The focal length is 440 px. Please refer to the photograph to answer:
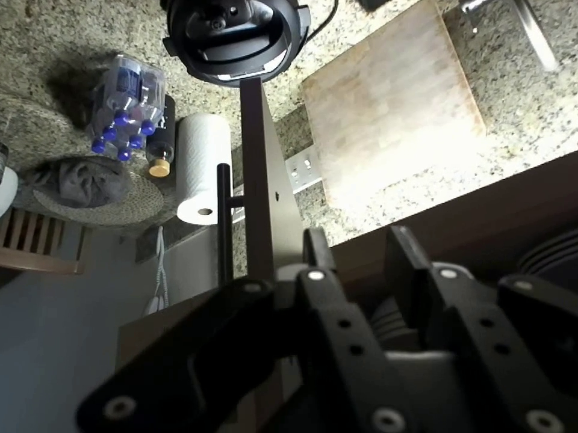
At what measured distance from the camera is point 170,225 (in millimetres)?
1556

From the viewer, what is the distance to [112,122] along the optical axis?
1013 millimetres

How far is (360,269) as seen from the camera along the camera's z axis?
610mm

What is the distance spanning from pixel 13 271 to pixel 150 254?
150.3cm

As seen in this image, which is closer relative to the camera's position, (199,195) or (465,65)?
(465,65)

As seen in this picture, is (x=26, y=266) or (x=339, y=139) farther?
(x=26, y=266)

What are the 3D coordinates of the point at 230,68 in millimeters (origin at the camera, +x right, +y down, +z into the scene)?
(-99, -250, 741)

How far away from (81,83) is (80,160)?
0.651ft

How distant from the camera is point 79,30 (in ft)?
3.150

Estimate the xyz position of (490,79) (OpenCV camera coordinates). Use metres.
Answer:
(0.415, -0.284, 0.919)

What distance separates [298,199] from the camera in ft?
3.799

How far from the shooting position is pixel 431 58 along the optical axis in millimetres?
958

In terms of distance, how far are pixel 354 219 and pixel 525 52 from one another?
0.484 meters

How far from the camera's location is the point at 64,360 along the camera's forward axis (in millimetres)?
1853

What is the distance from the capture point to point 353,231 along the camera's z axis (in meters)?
1.026

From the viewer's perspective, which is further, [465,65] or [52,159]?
[52,159]

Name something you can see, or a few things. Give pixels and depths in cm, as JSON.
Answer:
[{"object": "desk", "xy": [43, 35], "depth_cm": 95.2}, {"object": "paper towel roll", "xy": [203, 156], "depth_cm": 119.3}, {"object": "pale board", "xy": [394, 102], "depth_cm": 99.3}, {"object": "black round appliance", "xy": [236, 50], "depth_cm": 72.6}, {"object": "faucet", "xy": [534, 35], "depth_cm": 69.0}]

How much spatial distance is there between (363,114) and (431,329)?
3.135 feet
